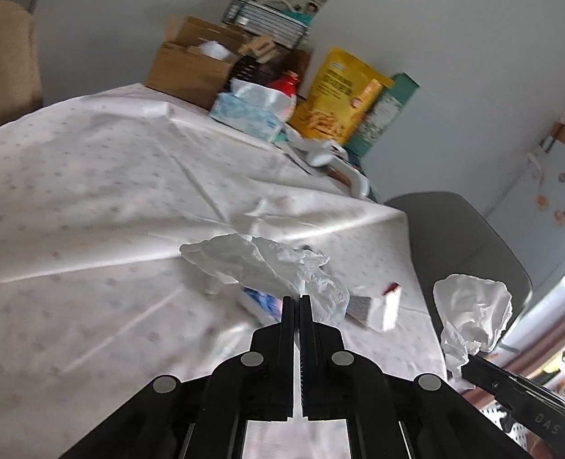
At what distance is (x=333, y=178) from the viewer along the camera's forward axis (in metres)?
0.60

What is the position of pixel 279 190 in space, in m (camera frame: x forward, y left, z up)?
(0.404, 0.004, 0.056)

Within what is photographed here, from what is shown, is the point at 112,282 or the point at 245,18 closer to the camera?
the point at 112,282

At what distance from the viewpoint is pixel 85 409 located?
111 millimetres

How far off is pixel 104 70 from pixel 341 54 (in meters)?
0.98

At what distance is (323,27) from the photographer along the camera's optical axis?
0.79 m

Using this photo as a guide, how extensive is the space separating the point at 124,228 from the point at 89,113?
0.25 metres

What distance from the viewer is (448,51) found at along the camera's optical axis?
0.77m

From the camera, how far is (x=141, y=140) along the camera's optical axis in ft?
1.14

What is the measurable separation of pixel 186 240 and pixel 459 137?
1140 millimetres

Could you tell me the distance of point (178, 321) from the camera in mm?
198

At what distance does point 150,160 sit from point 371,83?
2.142 ft

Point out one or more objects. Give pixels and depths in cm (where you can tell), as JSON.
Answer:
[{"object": "blue wrapper", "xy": [259, 302], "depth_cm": 23.1}, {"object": "tissue", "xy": [476, 306]}, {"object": "table", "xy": [66, 215], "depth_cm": 19.9}, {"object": "small white carton", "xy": [380, 311], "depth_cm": 29.2}, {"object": "crumpled white plastic bag", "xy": [262, 263], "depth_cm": 12.9}]

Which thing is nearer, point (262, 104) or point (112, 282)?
point (112, 282)

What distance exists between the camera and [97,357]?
142 millimetres

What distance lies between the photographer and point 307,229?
37.3cm

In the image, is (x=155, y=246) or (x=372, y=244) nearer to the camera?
(x=155, y=246)

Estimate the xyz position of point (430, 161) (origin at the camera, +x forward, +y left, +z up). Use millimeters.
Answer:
(1022, -609, 286)
